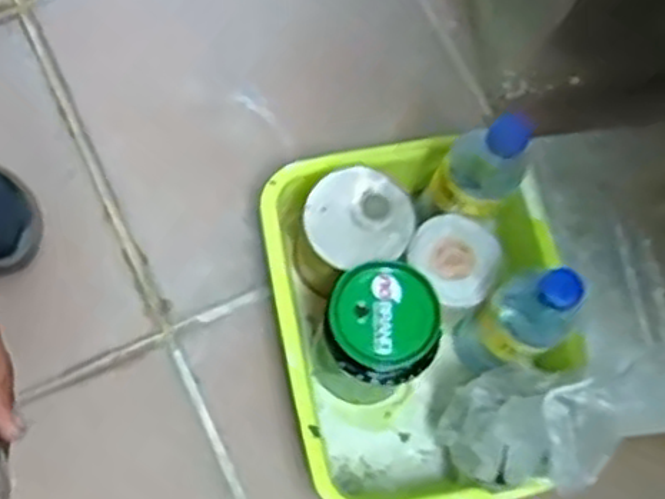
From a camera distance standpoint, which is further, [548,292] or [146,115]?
[146,115]

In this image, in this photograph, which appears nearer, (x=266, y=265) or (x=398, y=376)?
(x=398, y=376)

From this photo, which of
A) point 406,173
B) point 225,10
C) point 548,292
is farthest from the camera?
point 225,10

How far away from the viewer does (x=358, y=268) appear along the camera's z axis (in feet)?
2.556

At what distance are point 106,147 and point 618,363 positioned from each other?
1.753ft

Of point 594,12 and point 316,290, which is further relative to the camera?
point 594,12

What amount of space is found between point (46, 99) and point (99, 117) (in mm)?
63

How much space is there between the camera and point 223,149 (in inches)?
36.29

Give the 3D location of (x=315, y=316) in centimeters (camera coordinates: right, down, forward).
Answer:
(-1.7, 6.6, 88.4)

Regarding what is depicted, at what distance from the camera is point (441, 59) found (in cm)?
98.1

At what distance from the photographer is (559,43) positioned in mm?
960

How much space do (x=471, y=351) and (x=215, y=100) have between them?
0.363 m

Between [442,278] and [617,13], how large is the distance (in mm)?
410

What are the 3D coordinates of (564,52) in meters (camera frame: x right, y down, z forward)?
(0.234, -0.201, 0.953)

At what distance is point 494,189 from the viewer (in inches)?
32.67

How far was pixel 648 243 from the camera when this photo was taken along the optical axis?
84.5 centimetres

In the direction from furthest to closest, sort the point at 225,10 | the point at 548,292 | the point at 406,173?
the point at 225,10
the point at 406,173
the point at 548,292

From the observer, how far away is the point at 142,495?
0.840m

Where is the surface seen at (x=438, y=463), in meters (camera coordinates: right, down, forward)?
(0.098, 0.201, 0.853)

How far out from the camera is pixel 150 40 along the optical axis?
950 millimetres

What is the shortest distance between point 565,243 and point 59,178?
51.2cm

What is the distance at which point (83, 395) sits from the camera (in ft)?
2.805

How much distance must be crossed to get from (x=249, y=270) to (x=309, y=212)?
0.122 metres
